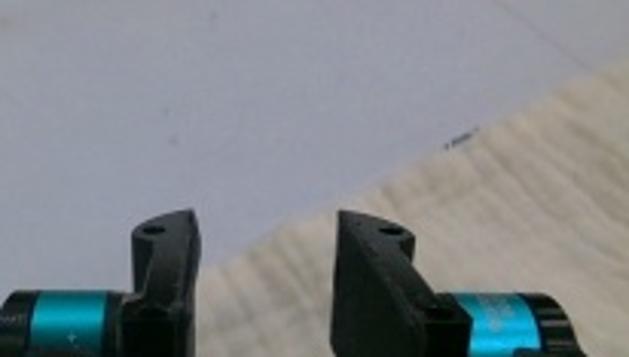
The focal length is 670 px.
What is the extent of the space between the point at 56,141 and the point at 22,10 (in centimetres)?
6.2

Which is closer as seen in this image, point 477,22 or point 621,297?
point 621,297

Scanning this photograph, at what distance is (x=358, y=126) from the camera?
0.22 meters

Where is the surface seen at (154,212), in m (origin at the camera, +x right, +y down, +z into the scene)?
(-0.044, 0.009, 0.178)

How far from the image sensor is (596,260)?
20.6 centimetres

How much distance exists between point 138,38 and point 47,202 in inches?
2.96

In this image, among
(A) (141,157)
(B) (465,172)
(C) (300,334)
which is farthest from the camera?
(B) (465,172)

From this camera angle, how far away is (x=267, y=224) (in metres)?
0.18

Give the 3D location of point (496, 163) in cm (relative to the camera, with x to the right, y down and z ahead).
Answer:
(5.6, -0.4, 22.3)

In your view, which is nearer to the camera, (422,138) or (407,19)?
(422,138)

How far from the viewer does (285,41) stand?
0.24m

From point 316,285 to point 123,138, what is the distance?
71 mm

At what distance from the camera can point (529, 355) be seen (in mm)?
77

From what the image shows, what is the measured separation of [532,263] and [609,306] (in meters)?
0.02

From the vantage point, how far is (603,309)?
0.638ft

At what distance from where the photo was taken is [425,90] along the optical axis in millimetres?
239

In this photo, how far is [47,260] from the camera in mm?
159

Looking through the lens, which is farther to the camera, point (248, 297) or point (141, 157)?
point (141, 157)

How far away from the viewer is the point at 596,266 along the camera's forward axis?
0.670 ft

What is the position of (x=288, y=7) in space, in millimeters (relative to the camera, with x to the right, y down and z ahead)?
(-11, -62, 251)

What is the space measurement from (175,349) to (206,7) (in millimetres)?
187

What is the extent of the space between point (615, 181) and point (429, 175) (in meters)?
0.06

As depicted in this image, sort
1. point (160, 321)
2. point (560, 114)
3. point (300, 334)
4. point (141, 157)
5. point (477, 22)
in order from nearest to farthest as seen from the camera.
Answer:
point (160, 321) → point (300, 334) → point (141, 157) → point (560, 114) → point (477, 22)
